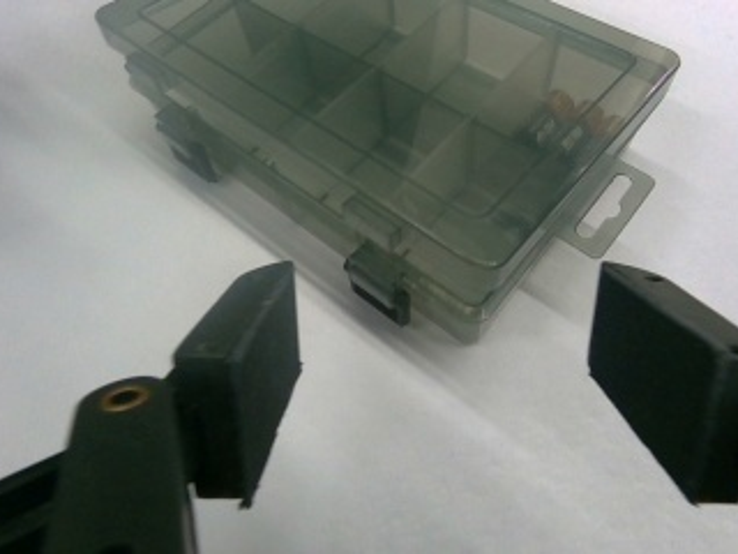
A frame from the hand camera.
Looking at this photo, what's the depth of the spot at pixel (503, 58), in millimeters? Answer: 247 mm
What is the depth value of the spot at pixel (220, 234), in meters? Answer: 0.237 m
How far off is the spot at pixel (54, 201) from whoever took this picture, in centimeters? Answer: 26.0 cm
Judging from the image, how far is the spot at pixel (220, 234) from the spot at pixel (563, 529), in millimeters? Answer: 185 mm
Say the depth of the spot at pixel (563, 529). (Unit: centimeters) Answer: 16.3 cm
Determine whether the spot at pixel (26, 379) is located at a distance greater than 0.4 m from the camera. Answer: no
